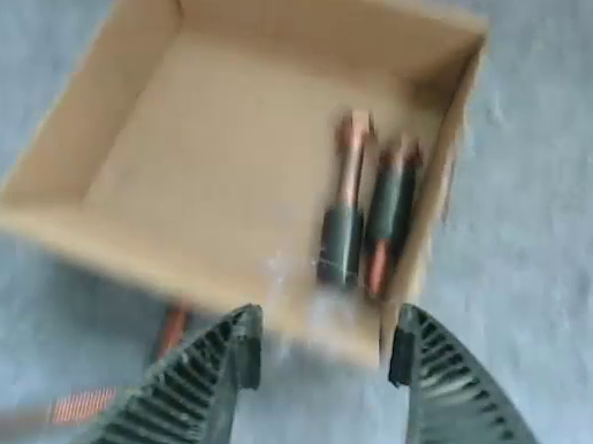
i need the depth for the spot at pixel x=342, y=423
[inches] Tell me briefly.
=> Roughly 8.4 inches from the viewpoint.
Compute the depth of the black sleeve at x=342, y=217 in camera coordinates. [inches] Tell me briefly.
=> Roughly 8.7 inches.
Which is closer to the camera if you compare the spot at pixel x=196, y=372 and the box at x=202, y=162? Tell me briefly.
=> The spot at pixel x=196, y=372, it seems.
Report the depth value at the spot at pixel x=16, y=338. [inches] Answer in a sentence.
=> The camera is 9.0 inches from the spot at pixel x=16, y=338.
Which is further off, the spot at pixel x=37, y=68 or the spot at pixel x=130, y=419? Answer in a sentence.
=> The spot at pixel x=37, y=68 is the more distant one.
distance camera the spot at pixel x=512, y=392
[inches] Tell me briefly.
=> About 8.4 inches from the camera.
Is distance camera to the spot at pixel x=317, y=17 smaller than 20 inches? Return a boolean.
=> True
